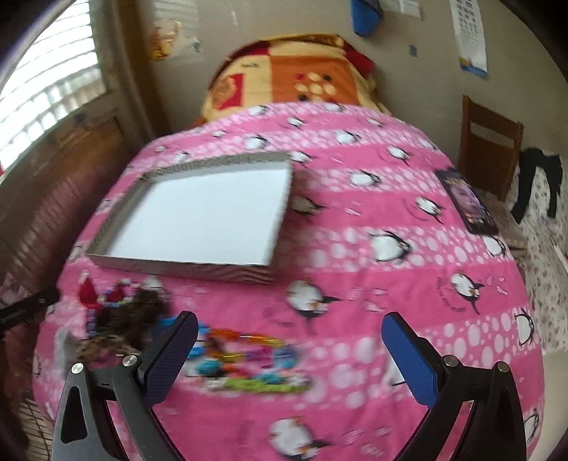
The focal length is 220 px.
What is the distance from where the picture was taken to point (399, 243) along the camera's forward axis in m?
0.242

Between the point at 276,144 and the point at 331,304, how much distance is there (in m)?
0.350

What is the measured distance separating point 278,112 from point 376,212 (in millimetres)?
376

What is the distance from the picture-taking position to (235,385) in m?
0.159

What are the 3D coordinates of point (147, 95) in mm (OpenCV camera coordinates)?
(-556, -628, 577)

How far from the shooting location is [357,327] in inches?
7.39

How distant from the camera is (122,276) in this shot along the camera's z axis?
0.844 feet

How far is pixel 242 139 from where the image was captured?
439mm

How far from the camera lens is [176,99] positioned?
26.14 inches

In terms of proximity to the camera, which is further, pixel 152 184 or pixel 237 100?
pixel 237 100

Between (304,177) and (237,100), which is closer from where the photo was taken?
(304,177)

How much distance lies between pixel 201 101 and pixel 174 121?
170 mm

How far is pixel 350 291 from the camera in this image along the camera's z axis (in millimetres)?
212

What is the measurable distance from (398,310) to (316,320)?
8.4 cm

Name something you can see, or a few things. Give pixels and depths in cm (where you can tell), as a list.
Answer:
- box (185,268): 22.0 cm
- wooden chair (489,141)

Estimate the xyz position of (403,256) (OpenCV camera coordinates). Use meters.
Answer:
(0.136, 0.006, 0.229)

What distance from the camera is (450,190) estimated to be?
0.289m
